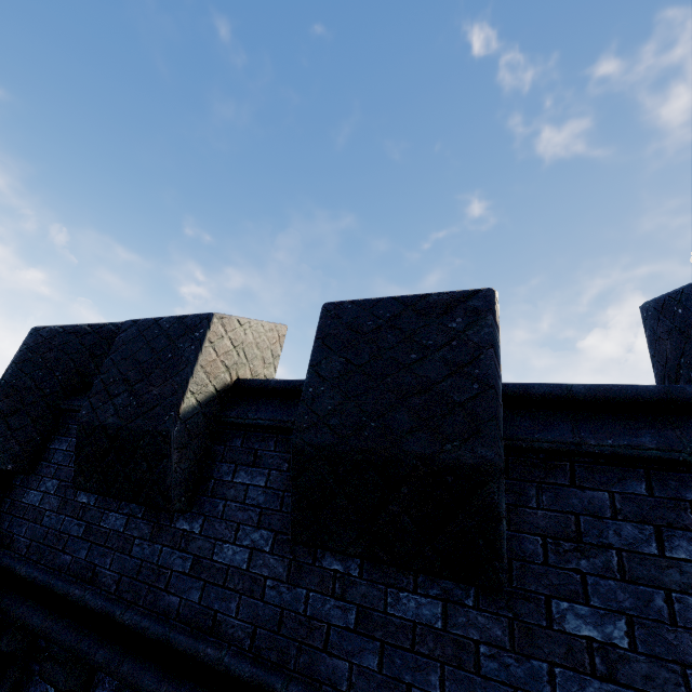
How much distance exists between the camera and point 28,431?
4.30m

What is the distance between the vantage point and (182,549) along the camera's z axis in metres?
2.97

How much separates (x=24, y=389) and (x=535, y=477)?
5.78m

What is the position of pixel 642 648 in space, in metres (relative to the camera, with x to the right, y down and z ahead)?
(1.50, 1.52, 1.74)

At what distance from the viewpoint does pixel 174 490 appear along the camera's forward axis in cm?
294

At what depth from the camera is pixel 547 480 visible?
2.20 m

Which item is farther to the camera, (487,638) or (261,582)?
(261,582)

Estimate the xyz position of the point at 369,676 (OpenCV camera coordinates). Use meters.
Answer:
(0.14, 2.02, 2.11)

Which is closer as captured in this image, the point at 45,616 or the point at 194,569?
the point at 194,569

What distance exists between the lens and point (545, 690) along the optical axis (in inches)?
71.2

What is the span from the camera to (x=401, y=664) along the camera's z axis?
208 cm

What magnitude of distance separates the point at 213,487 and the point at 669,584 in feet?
10.4

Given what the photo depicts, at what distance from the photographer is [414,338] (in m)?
2.41

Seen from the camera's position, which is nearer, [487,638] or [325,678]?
[487,638]

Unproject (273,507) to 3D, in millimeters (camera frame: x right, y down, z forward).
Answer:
(-596, 1320, 2826)

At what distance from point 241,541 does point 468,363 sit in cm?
227

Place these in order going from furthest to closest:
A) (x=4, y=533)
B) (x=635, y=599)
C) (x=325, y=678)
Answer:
(x=4, y=533)
(x=325, y=678)
(x=635, y=599)

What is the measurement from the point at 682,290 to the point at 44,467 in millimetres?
6427

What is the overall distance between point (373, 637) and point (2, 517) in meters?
4.60

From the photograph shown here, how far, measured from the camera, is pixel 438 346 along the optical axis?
7.61 feet

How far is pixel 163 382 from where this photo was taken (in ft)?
10.6

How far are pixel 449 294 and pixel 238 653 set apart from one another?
294 cm

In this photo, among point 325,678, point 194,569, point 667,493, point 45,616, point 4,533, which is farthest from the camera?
point 4,533
